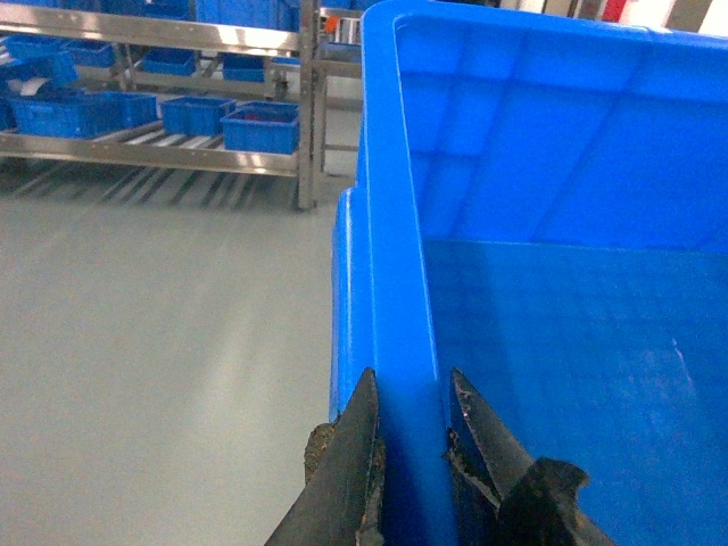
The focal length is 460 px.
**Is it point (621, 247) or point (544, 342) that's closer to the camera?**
point (544, 342)

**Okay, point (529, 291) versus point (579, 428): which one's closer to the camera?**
point (579, 428)

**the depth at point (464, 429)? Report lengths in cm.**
7.9 centimeters

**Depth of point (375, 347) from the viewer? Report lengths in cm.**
10.7 centimeters

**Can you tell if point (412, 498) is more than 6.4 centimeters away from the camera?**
yes

